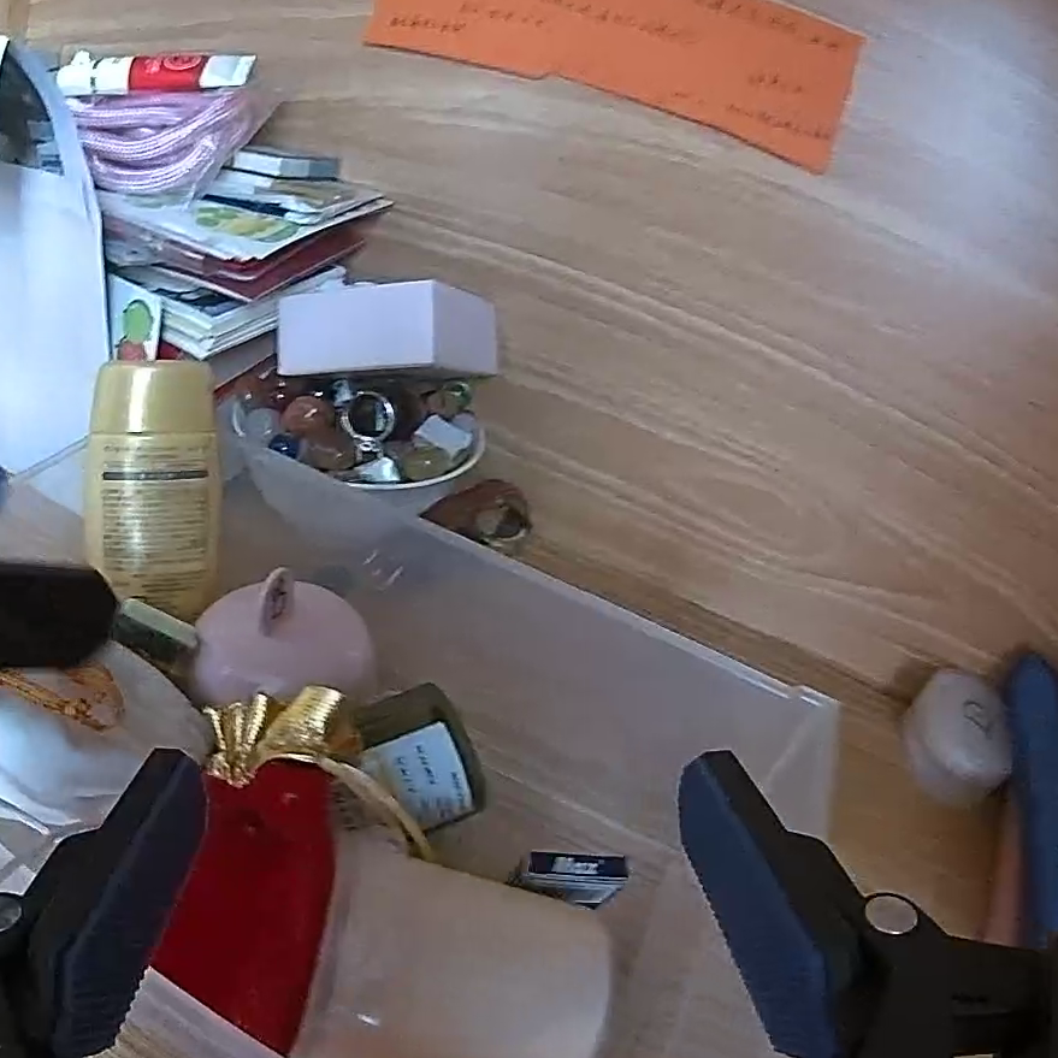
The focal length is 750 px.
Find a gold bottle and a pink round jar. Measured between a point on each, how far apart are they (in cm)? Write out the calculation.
Gold bottle: pixel (153, 495), depth ≈ 22.9 cm
Pink round jar: pixel (287, 636), depth ≈ 22.0 cm
Gap across the image ≈ 6.5 cm
Depth gap = 22.9 − 22.0 = 0.9 cm
Distance = √(gap across the image² + depth gap²) = √(6.5² + 0.9²) = 6.6 cm
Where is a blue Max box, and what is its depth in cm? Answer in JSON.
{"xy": [571, 867], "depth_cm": 17.6}
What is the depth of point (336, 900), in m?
0.134
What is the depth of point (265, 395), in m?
0.305
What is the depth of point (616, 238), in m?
0.286
